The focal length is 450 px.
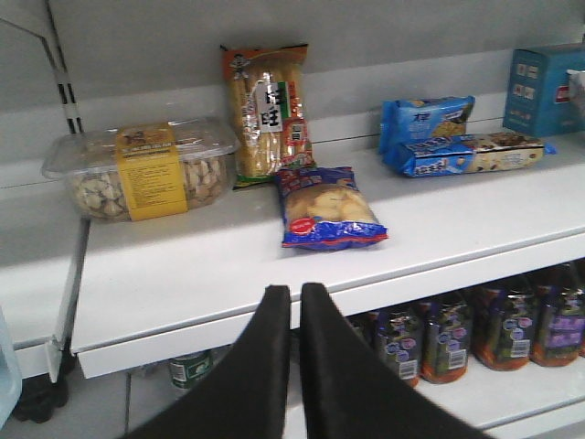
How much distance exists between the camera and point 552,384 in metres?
0.684

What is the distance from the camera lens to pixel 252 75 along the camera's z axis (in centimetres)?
65.2

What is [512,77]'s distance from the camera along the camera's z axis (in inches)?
32.16

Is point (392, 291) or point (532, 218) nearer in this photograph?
point (392, 291)

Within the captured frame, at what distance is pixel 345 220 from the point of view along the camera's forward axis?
496mm

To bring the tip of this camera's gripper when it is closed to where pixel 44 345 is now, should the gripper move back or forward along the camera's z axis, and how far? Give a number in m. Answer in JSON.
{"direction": "forward", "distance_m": 0.288}

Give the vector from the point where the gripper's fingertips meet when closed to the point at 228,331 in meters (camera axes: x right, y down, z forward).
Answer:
(-0.059, 0.088, 0.304)

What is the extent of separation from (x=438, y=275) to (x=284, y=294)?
0.401m

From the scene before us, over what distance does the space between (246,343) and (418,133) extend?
693 mm

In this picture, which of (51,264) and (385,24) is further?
(385,24)

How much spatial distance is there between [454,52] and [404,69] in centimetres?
9.4

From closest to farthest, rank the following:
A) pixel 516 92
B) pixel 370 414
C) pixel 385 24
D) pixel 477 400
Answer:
pixel 370 414, pixel 477 400, pixel 385 24, pixel 516 92

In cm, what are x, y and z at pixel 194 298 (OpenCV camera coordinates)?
(-9.5, 9.1, 44.3)

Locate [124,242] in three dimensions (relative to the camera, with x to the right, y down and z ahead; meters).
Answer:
(-0.200, 0.045, 0.545)

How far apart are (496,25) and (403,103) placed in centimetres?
22.7

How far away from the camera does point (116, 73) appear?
0.649 metres

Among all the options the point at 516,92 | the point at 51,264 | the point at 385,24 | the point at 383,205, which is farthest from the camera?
the point at 516,92

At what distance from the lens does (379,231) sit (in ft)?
1.590

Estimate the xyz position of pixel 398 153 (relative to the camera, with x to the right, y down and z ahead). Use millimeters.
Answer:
(161, -78, 682)

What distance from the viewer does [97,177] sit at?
550mm

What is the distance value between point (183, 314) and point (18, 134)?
416mm

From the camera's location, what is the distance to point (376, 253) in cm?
49.5

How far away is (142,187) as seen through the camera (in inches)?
22.19

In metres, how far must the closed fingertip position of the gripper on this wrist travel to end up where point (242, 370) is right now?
0.045

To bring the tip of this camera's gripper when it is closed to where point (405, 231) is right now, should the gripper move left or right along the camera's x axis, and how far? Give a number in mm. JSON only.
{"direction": "right", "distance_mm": 134}

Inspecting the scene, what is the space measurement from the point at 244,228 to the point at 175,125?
20.9 cm
